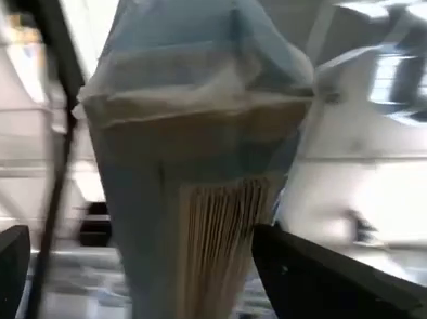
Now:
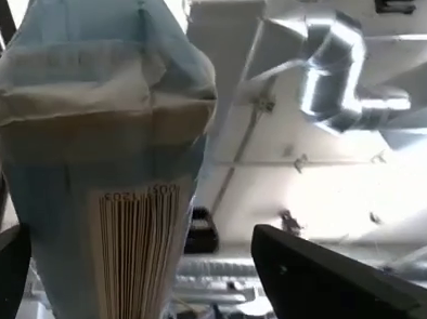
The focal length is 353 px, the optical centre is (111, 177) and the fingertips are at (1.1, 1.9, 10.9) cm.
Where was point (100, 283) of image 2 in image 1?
[181, 274]
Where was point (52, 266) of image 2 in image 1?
[137, 258]
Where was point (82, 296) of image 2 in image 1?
[162, 286]
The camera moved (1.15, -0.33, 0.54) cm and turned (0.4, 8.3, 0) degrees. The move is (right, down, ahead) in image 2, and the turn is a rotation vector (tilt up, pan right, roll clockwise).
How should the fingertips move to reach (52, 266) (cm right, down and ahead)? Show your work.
Match in image 1: (137, 258)
Lens distortion: small
With the camera's turn undone = (137, 258) rotated by (-0.4, -8.3, 0) degrees = (86, 261)
Disparity in x = 86 - 52 = 34 px
Pixels from centre = 86 - 111 = -25 px
Depth = (focal length · move right - pixels from centre · move ahead) / disparity = (353 · 1.15 - (-25) · 0.54) / 34 = (405.95 - (-13.5)) / 34 = 419.45 / 34 = 12.3 cm
Right of the camera = (x - centre x) · depth / focal length = (52 - 111) · 12.3 / 353 = -2.1 cm
Down from the camera = (y - centre y) · depth / focal length = (266 - 177) · 12.3 / 353 = 3.1 cm
Offset = (right, down, depth) - fingertips = (-2.1, 3.1, 12.3) - (1.1, 1.9, 10.9) = (-3.2, 1.2, 1.4) cm
Between the fingers? maybe
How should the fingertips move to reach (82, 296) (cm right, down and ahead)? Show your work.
Match in image 1: (162, 286)
Lens distortion: small
With the camera's turn undone = (162, 286) rotated by (-0.4, -8.3, 0) degrees = (111, 288)
Disparity in x = 111 - 82 = 29 px
Pixels from centre = 111 - 111 = 0 px
Depth = (focal length · move right - pixels from centre · move ahead) / disparity = (353 · 1.15 - 0 · 0.54) / 29 = (405.95 - 0) / 29 = 405.95 / 29 = 14.0 cm
Right of the camera = (x - centre x) · depth / focal length = (82 - 111) · 14.0 / 353 = -1.2 cm
Down from the camera = (y - centre y) · depth / focal length = (296 - 177) · 14.0 / 353 = 4.7 cm
Offset = (right, down, depth) - fingertips = (-1.2, 4.7, 14.0) - (1.1, 1.9, 10.9) = (-2.3, 2.8, 3.1) cm
Between the fingers? no
